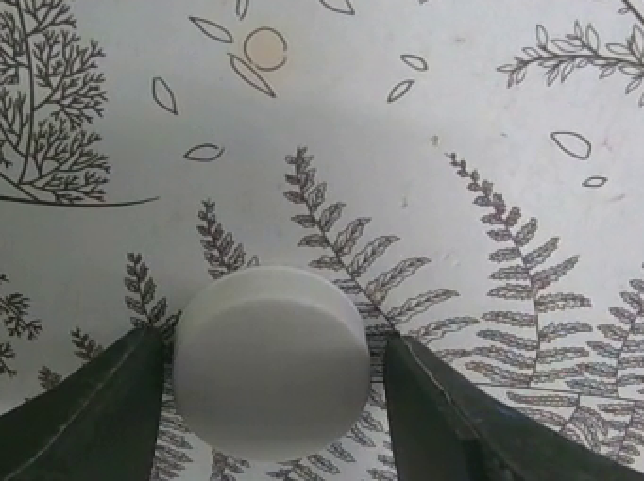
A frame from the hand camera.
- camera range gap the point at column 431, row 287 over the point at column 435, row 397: 0.043 m
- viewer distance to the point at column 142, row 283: 0.143 m
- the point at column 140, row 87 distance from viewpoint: 0.128 m
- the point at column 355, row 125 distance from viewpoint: 0.134 m
